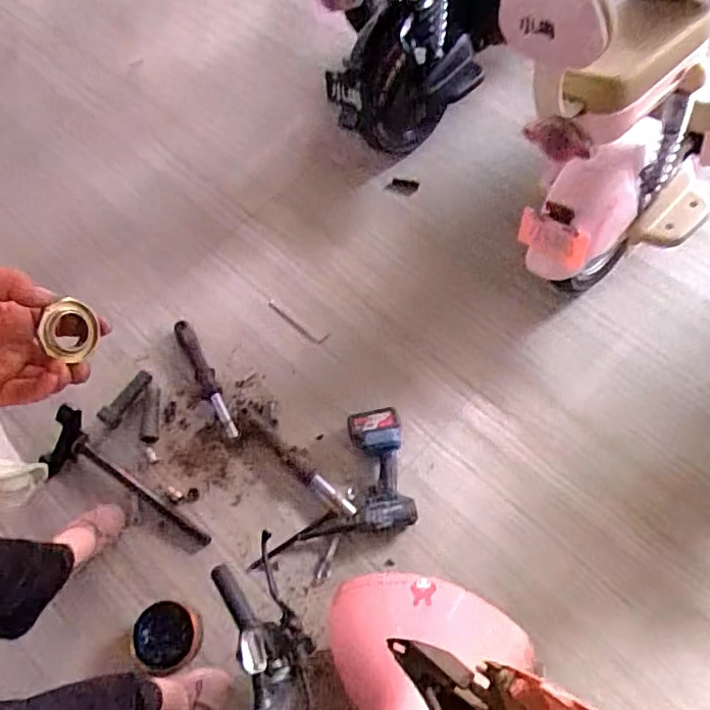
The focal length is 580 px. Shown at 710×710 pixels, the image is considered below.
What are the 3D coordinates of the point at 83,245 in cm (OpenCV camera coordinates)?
(-78.9, -31.8, 169.1)

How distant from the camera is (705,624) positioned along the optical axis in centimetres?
109.6

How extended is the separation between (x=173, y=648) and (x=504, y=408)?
839 millimetres

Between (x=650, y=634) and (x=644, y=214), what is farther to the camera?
(x=644, y=214)

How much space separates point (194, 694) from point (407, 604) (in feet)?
1.492

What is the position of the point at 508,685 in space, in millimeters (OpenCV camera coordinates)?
(132, 285, 503)

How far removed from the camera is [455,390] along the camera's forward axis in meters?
1.339

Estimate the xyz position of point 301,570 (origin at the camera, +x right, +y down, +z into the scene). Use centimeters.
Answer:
(-10.8, 43.4, 117.3)

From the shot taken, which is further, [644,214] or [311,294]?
[311,294]

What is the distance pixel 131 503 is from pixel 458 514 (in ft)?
2.281

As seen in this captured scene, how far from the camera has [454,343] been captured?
4.555 ft

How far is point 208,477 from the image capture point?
1.265 m

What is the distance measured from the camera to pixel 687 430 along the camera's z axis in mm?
1301

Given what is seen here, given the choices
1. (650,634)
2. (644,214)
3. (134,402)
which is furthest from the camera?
(134,402)

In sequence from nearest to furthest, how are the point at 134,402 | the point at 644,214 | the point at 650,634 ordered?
the point at 650,634 < the point at 644,214 < the point at 134,402

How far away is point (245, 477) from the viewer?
1261 millimetres

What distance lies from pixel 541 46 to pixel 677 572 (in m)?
0.998

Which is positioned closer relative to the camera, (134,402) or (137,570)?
(137,570)

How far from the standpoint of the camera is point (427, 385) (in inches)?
53.01

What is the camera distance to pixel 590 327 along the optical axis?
1408 mm

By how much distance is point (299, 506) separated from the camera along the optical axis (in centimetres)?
122.2

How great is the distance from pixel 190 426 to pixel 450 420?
1.925 ft

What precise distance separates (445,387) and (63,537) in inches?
34.01
